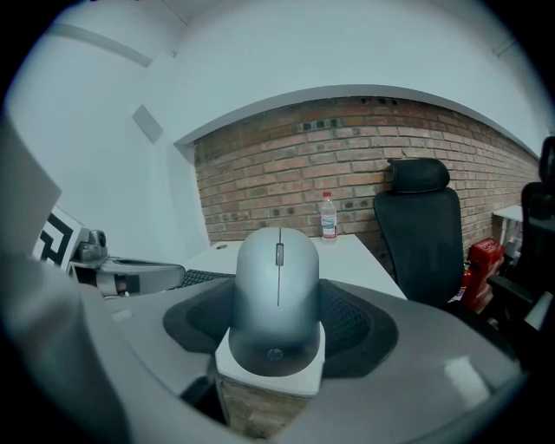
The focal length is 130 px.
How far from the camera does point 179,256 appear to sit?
0.632 m

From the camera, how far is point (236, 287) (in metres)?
0.085

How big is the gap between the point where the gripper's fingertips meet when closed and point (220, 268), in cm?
44.7

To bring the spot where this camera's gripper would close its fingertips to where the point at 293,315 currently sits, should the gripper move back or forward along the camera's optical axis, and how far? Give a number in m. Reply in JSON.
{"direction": "back", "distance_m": 0.034}

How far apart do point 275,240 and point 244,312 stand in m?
0.054

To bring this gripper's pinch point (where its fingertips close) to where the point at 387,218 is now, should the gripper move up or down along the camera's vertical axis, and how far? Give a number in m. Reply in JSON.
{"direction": "up", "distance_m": 0.055}

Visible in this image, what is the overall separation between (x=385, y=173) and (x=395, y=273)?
45.6 cm

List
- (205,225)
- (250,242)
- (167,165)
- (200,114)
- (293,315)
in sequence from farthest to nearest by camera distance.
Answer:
(205,225) → (167,165) → (200,114) → (250,242) → (293,315)

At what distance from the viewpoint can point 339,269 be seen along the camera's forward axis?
0.362 metres

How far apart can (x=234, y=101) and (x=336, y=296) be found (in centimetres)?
74.8

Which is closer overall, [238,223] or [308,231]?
[308,231]

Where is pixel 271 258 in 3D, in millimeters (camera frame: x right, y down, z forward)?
(-4, 27, 87)

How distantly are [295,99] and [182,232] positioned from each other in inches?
35.82

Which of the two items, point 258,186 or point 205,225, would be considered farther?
point 205,225

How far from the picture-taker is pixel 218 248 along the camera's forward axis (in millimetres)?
694

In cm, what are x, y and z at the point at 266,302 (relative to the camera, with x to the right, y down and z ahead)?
(-0.7, 5.2, 7.5)

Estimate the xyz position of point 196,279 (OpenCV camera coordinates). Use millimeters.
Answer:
(-262, 194, 362)

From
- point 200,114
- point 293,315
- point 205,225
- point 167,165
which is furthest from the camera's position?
point 205,225

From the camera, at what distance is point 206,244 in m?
0.825

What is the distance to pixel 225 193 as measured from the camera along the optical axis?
741 millimetres

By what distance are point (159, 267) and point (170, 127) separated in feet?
3.018

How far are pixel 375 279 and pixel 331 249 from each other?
22.7 centimetres

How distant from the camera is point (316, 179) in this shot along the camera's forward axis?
60.4cm

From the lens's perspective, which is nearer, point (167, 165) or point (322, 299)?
point (322, 299)

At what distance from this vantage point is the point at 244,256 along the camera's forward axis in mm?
92

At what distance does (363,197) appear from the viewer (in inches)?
22.16

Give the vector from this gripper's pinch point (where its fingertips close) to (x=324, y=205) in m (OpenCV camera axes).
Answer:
(0.198, -0.111, 0.408)
